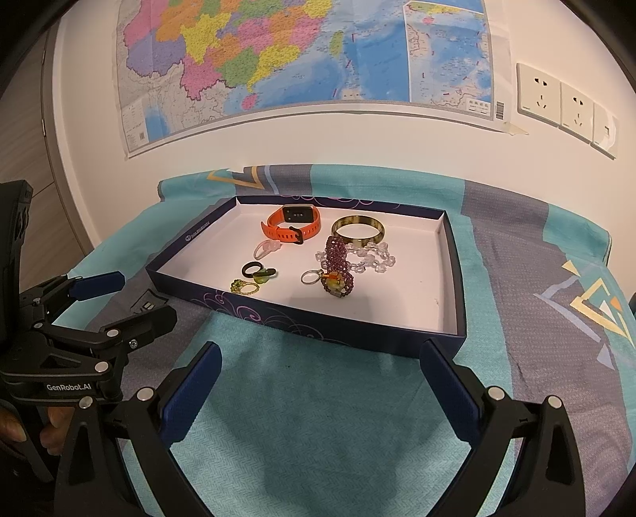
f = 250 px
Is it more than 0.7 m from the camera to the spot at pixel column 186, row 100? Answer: no
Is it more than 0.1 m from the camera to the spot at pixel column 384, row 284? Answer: yes
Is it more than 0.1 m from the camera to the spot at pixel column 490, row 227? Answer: yes
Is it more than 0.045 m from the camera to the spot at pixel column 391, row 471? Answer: yes
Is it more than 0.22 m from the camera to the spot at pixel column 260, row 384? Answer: no
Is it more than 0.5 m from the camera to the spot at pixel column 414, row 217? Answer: no
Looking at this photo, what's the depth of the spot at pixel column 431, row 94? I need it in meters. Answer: about 0.259 m
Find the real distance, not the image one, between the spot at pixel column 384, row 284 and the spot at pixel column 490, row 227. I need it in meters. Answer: about 0.211 m
